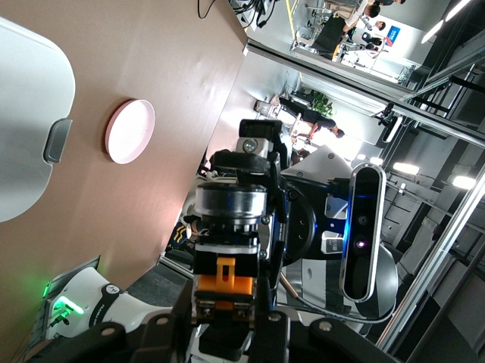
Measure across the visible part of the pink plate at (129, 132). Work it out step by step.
Actual span ≈ 18.8 cm
Edge pixels: (117, 162), (141, 99)
Apparent span = √((141 - 117)² + (162 - 99)²) = 67 px
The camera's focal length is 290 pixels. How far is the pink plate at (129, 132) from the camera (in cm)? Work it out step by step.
Distance = focal length × actual span / apparent span = 290 × 18.8 / 67 = 81.4 cm
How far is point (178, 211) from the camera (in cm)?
157.0
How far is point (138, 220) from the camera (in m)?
1.14
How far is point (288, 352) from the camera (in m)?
0.09
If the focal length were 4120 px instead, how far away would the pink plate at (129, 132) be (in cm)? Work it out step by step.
Distance = focal length × actual span / apparent span = 4120 × 18.8 / 67 = 1156.1 cm
